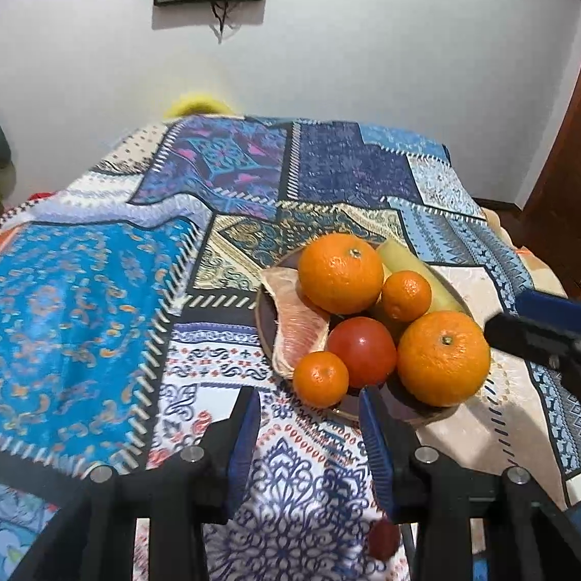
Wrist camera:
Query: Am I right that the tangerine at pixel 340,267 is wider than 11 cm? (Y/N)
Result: N
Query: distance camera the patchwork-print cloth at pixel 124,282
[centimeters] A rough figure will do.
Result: 24 cm
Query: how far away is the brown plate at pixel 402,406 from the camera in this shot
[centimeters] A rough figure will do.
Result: 21 cm
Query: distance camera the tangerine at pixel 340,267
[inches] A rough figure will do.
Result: 8 in
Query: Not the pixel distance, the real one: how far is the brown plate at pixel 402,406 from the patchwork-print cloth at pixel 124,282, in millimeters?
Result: 249 mm
